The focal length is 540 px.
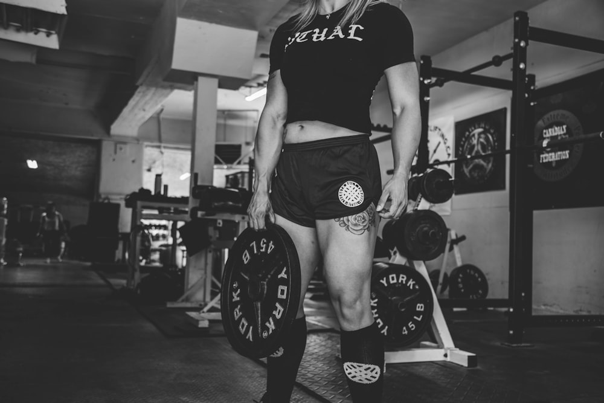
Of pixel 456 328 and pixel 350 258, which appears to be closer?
pixel 350 258

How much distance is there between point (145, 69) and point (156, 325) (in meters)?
4.24

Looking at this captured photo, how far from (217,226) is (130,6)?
322cm

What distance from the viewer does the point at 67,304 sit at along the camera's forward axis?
429 centimetres

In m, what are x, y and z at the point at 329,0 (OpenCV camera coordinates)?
(0.07, -0.52, 1.40)

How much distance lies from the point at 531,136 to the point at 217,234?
293cm

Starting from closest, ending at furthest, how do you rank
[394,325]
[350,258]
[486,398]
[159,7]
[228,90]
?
[350,258] < [486,398] < [394,325] < [159,7] < [228,90]

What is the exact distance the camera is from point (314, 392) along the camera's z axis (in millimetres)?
2004

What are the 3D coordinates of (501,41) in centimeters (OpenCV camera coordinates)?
(208, -167, 561)

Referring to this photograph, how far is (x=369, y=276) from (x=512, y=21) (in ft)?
16.6

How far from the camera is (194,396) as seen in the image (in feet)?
6.33

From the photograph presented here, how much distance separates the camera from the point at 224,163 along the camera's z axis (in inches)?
453

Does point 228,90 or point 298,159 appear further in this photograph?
point 228,90

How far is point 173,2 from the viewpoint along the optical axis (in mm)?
5152

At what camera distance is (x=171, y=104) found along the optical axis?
35.1 ft

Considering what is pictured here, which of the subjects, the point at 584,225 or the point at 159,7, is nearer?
the point at 584,225

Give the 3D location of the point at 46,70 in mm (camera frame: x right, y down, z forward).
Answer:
(-4139, -2126, 8719)

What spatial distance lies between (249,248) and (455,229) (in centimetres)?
511

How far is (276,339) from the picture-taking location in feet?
3.92

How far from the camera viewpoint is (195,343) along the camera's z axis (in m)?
2.95

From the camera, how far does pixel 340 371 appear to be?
7.82ft

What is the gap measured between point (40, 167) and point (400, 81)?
517 inches

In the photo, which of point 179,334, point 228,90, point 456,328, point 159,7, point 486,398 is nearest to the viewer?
point 486,398
